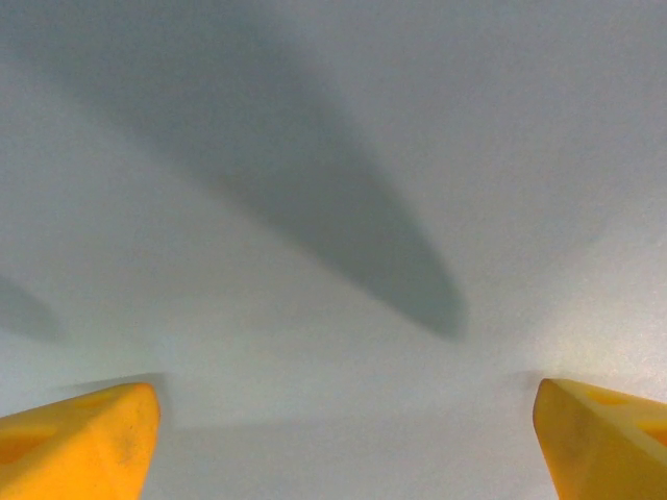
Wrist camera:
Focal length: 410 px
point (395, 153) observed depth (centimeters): 7.5
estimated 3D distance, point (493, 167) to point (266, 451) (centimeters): 9.2
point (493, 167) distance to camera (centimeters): 7.6
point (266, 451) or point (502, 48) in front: point (502, 48)
